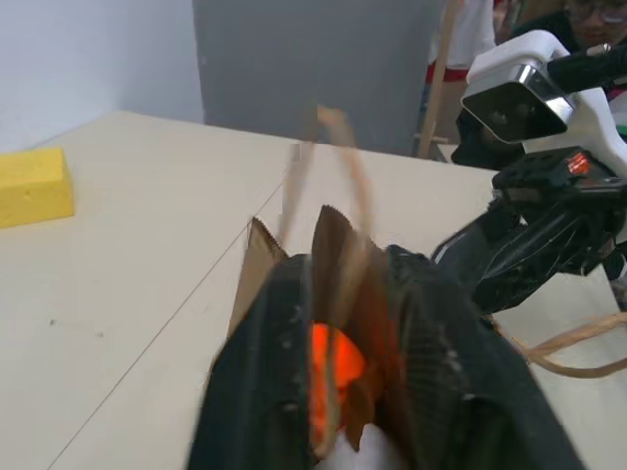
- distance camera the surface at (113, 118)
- Depth: 78.0 cm.
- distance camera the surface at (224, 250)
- Depth: 46.0 cm.
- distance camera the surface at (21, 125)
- Depth: 64.4 cm.
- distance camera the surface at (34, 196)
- Depth: 47.7 cm.
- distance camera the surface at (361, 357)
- Depth: 9.9 cm.
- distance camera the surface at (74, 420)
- Depth: 29.9 cm.
